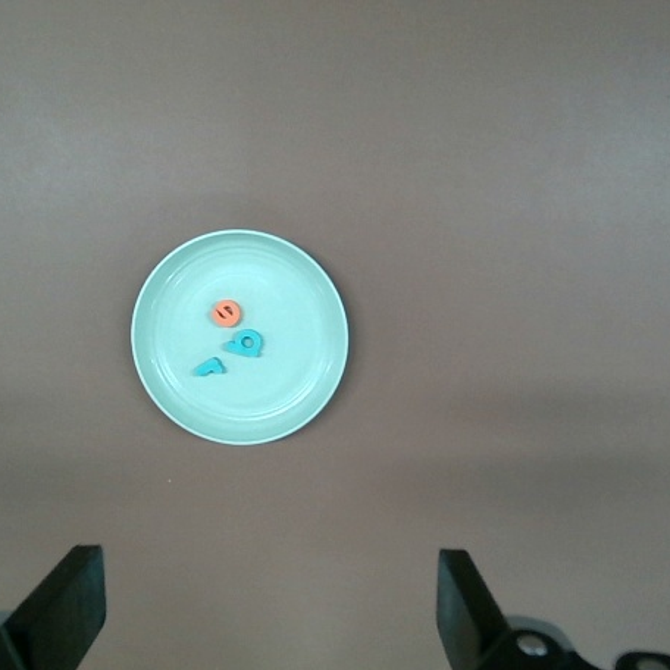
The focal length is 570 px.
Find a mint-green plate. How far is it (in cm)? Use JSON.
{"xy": [269, 395], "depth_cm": 54.8}
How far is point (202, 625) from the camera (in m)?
0.598
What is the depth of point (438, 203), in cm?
52.2
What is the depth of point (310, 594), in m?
0.589
